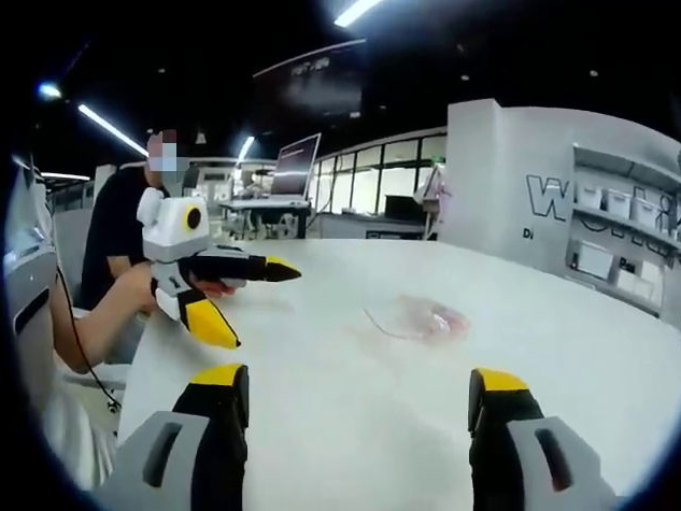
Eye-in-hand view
farther item, pixel (263, 263) vs pixel (377, 438): pixel (263, 263)
pixel (493, 307) camera distance: 12.9 inches
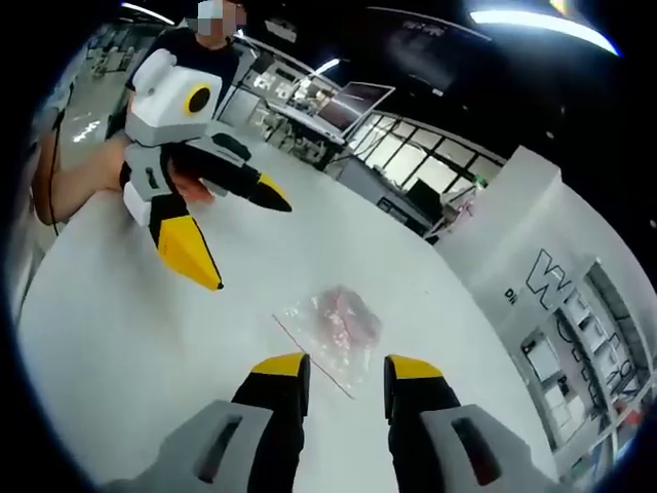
farther item, pixel (325, 263) vs pixel (421, 83): pixel (421, 83)
pixel (412, 213) camera distance: 102.5 inches
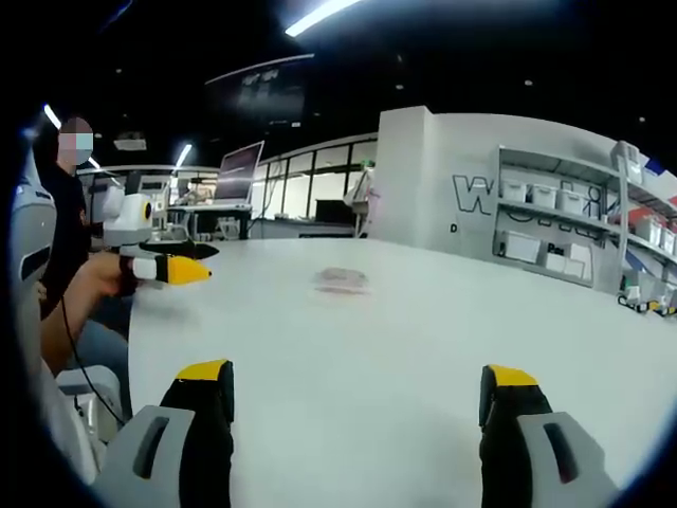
farther item, pixel (437, 161) vs pixel (280, 186): pixel (280, 186)
pixel (261, 170) camera distance: 195.3 inches
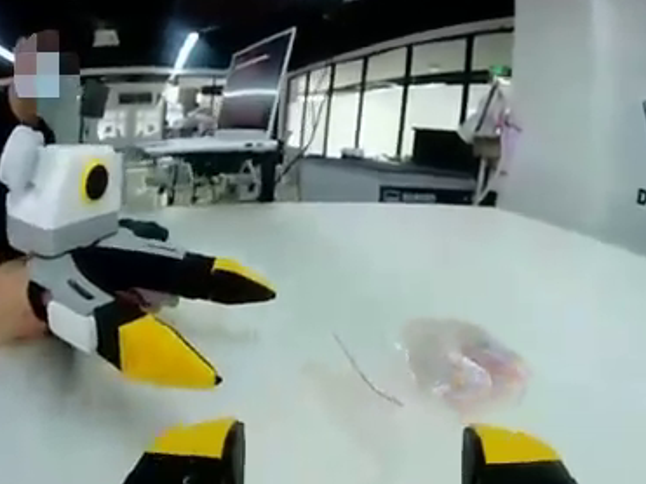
farther item, pixel (246, 208) vs pixel (544, 70): pixel (544, 70)
pixel (558, 331) camera distance: 11.8 inches
